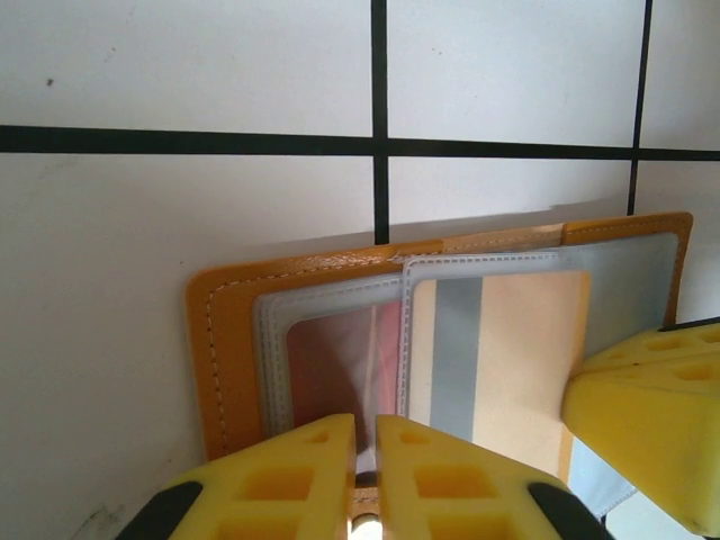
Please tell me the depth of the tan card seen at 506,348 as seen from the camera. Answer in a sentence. The tan card seen at 506,348 sits about 11 cm away.
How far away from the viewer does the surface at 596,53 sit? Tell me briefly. Maybe 13 cm.
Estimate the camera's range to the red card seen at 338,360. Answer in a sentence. It's roughly 9 cm from the lens.
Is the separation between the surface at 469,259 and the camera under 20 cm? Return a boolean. true
